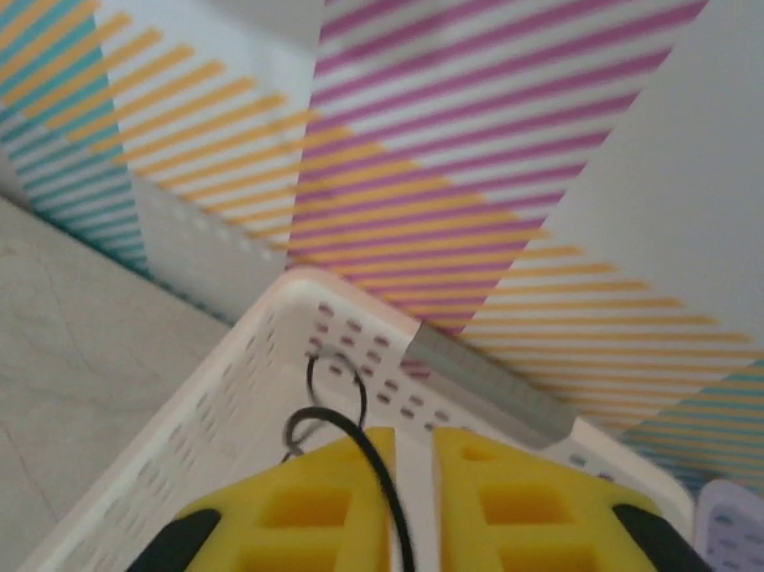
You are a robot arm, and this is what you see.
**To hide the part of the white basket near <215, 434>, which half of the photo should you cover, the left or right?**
Left.

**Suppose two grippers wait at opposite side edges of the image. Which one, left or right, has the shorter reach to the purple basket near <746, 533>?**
Right.

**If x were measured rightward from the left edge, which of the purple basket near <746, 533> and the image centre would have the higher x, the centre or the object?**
The object.

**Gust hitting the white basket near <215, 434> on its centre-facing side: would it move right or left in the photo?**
Left.

